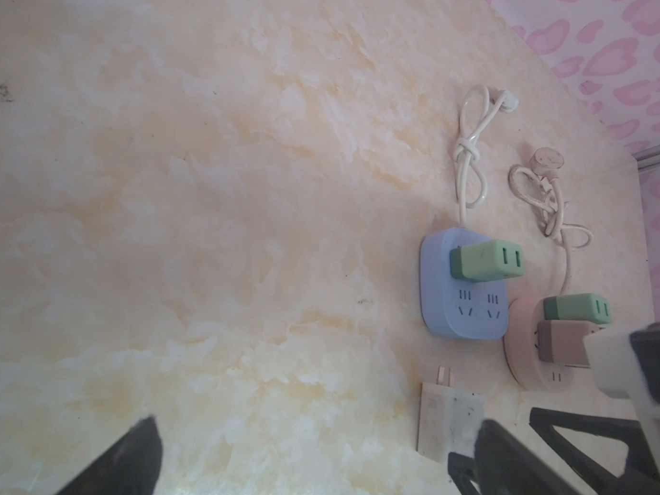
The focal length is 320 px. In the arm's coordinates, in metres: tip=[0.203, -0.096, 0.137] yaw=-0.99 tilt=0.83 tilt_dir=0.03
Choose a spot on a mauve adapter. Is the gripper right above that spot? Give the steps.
Mauve adapter: pixel (557, 346)
Going straight down, the gripper lands at: (208, 381)
Offset right in the picture ~ 0.341 m
Offset up in the picture ~ 0.012 m
Picture right, in the arm's axes = (cos(yaw), sin(yaw)) = (cos(-0.99), sin(-0.99)) = (0.549, -0.836)
Picture up, in the arm's axes = (-sin(yaw), cos(yaw)) = (0.836, 0.549)
Move = offset right * picture right + offset up * picture up = 0.341 * (0.549, -0.836) + 0.012 * (0.836, 0.549) = (0.197, -0.278) m
Target = tip + move = (0.203, -0.096) + (0.197, -0.278) = (0.400, -0.374) m
Length of the move = sqrt(0.197**2 + (-0.278)**2) = 0.341 m
Lined up (within 0.02 m)? 0.341 >= 0.02, so no
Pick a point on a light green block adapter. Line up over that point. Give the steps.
Light green block adapter: pixel (488, 261)
Going straight down, the gripper lands at: (208, 381)
Offset right in the picture ~ 0.203 m
Offset up in the picture ~ 0.080 m
Picture right, in the arm's axes = (cos(yaw), sin(yaw)) = (cos(-0.99), sin(-0.99)) = (0.549, -0.836)
Picture up, in the arm's axes = (-sin(yaw), cos(yaw)) = (0.836, 0.549)
Move = offset right * picture right + offset up * picture up = 0.203 * (0.549, -0.836) + 0.080 * (0.836, 0.549) = (0.178, -0.126) m
Target = tip + move = (0.203, -0.096) + (0.178, -0.126) = (0.381, -0.222) m
Length of the move = sqrt(0.178**2 + (-0.126)**2) = 0.218 m
Lined up to begin with (within 0.02 m)? 0.218 >= 0.02, so no
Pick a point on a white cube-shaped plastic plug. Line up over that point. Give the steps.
White cube-shaped plastic plug: pixel (449, 416)
Going straight down, the gripper lands at: (208, 381)
Offset right in the picture ~ 0.189 m
Offset up in the picture ~ -0.037 m
Picture right, in the arm's axes = (cos(yaw), sin(yaw)) = (cos(-0.99), sin(-0.99)) = (0.549, -0.836)
Picture up, in the arm's axes = (-sin(yaw), cos(yaw)) = (0.836, 0.549)
Move = offset right * picture right + offset up * picture up = 0.189 * (0.549, -0.836) + (-0.037) * (0.836, 0.549) = (0.073, -0.178) m
Target = tip + move = (0.203, -0.096) + (0.073, -0.178) = (0.276, -0.274) m
Length of the move = sqrt(0.073**2 + (-0.178)**2) = 0.192 m
Lined up to begin with (within 0.02 m)? 0.192 >= 0.02, so no
